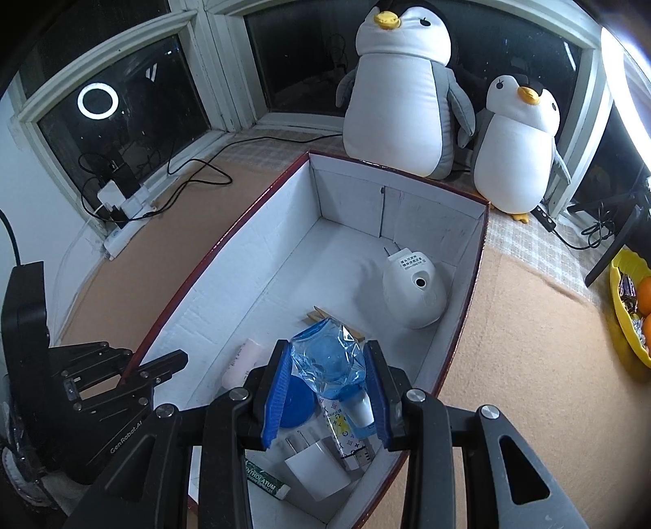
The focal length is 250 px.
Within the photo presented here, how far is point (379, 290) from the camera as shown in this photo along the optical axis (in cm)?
26.2

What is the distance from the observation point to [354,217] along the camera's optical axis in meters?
0.295

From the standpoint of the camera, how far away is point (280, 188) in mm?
226

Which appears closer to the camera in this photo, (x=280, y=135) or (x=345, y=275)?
(x=345, y=275)

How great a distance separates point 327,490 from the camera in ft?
0.492

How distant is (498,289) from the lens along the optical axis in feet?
0.807

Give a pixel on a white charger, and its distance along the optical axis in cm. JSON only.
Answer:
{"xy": [313, 464], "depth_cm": 16.3}

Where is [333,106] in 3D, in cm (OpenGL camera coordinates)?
(1.4, 38.0, -44.6)

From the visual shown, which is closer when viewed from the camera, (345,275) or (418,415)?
(418,415)

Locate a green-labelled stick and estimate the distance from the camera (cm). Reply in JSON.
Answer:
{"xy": [267, 478], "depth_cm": 16.4}

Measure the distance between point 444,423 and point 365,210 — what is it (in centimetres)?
24.7

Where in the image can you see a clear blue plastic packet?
(330,358)

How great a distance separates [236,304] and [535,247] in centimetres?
40.3

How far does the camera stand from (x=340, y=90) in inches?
12.49

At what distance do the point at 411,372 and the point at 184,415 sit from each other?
199mm

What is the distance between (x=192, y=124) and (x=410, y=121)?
1.713ft

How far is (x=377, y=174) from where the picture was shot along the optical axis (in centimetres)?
22.4

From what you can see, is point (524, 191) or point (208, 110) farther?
point (208, 110)

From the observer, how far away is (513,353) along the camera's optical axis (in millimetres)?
206

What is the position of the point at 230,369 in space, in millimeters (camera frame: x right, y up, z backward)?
(-91, -82, -216)
